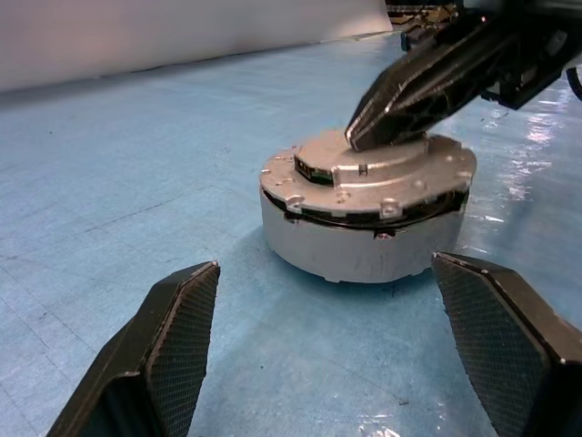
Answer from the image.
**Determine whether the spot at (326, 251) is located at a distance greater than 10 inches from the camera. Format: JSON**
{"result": false}

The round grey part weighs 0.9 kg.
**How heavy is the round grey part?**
0.9 kg

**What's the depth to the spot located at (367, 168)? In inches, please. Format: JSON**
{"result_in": 5.0}

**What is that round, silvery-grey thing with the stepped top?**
It looks like a round metal mechanical part, perhaps a housing of some kind, with small bumps around its rim.

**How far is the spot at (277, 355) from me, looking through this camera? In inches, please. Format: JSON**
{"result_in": 4.6}

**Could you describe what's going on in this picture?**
A round, grey mechanical part is on or just above a worn, shiny blue surface, with a dark pointed tool or gripper reaching in from the upper right to its top. Two dark, textured gripper fingers show at the bottom corners, and there is a pale wall or panel behind.

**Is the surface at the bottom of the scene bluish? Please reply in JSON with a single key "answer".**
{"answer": "yes"}

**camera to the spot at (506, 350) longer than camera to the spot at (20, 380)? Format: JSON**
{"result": false}

